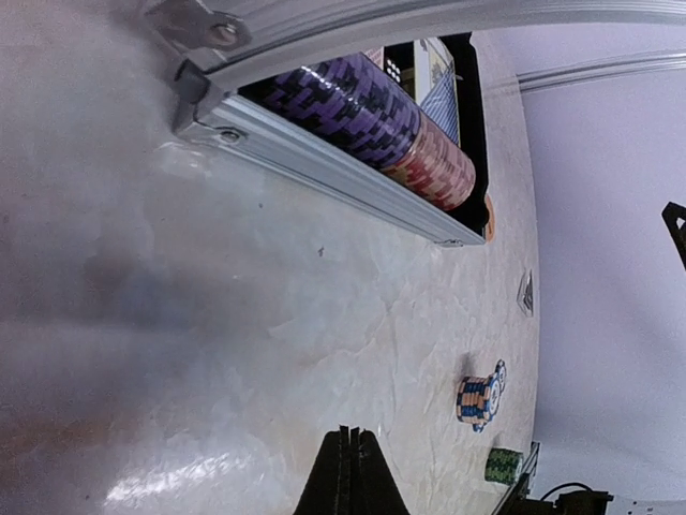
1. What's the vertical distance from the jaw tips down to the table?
2.0 inches
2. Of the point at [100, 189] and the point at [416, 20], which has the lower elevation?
the point at [100, 189]
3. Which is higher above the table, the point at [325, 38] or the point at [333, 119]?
the point at [325, 38]
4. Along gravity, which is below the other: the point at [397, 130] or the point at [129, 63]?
the point at [129, 63]
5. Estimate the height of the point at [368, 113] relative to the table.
1.6 inches
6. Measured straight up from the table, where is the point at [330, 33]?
2.8 inches
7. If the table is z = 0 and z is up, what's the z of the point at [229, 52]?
1.9 inches
